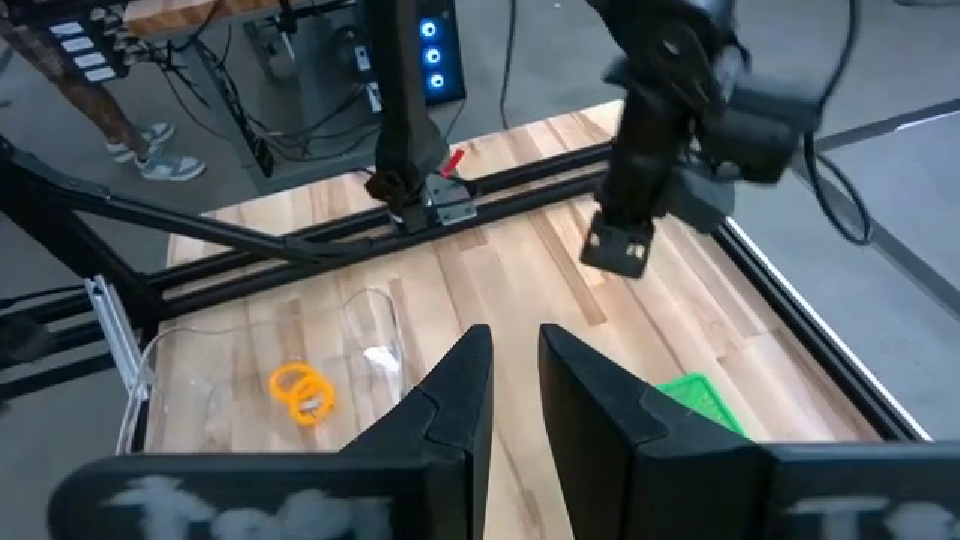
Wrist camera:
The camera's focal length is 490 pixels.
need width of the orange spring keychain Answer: 4.7 cm.
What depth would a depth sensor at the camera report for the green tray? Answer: 47.0 cm.
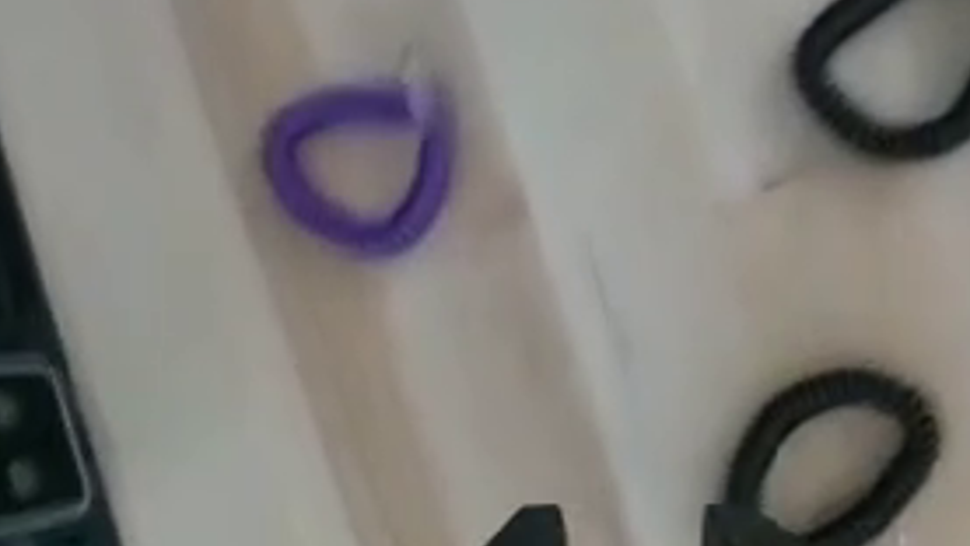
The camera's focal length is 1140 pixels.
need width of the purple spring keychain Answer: 4.9 cm.
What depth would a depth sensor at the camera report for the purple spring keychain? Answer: 29.1 cm.
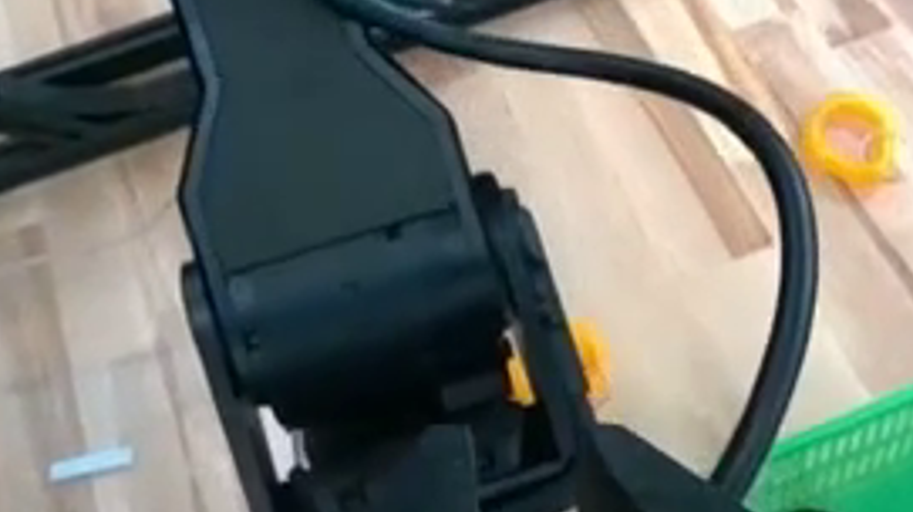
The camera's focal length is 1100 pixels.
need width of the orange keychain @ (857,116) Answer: 4.5 cm.
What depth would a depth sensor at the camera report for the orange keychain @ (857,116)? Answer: 56.8 cm.
